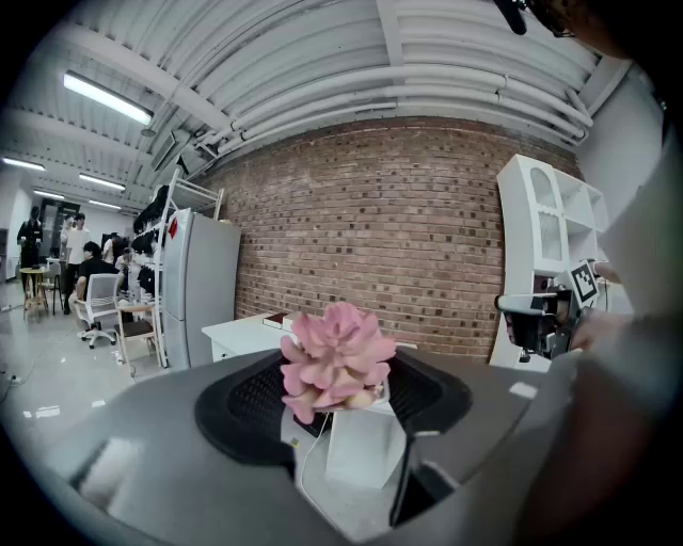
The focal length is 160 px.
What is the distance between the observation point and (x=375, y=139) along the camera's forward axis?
112.0 centimetres

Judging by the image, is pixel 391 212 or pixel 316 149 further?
pixel 316 149

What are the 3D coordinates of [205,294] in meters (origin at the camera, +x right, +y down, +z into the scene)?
(-1.118, 0.200, 1.113)

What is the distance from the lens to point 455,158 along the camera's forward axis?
36.05 inches

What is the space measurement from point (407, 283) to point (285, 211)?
115.4cm

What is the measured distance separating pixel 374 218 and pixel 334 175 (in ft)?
1.685

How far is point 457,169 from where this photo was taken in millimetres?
913

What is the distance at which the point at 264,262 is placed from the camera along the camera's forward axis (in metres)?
1.388

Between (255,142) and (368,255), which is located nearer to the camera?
(368,255)

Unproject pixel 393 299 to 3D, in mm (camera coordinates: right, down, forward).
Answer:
(359, 188, 1033)

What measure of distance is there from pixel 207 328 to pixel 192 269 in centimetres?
52.3

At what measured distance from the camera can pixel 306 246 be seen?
125.3 centimetres

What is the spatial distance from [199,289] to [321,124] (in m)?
1.899

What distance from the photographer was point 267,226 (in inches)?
55.13

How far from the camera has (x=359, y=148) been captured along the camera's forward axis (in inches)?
45.64

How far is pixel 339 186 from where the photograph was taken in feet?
3.910

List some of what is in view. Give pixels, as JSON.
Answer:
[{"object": "small white pot", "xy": [381, 406]}]

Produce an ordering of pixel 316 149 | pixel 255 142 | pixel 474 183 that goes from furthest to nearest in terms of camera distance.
pixel 255 142
pixel 316 149
pixel 474 183
